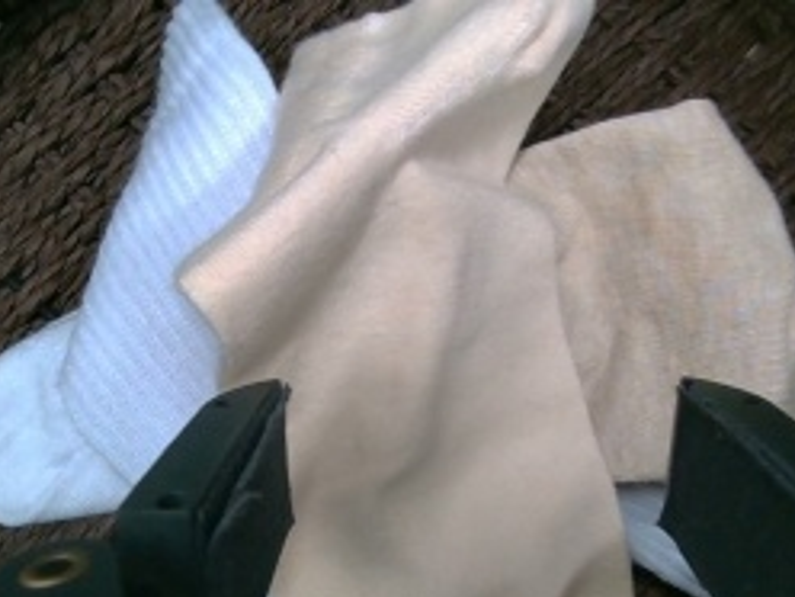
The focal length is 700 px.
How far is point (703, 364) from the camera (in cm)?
15.3
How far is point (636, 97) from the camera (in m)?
0.184
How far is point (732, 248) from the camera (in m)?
0.150
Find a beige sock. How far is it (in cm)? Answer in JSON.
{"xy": [373, 287], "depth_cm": 12.5}
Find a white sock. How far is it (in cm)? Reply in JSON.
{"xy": [56, 425], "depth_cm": 14.9}
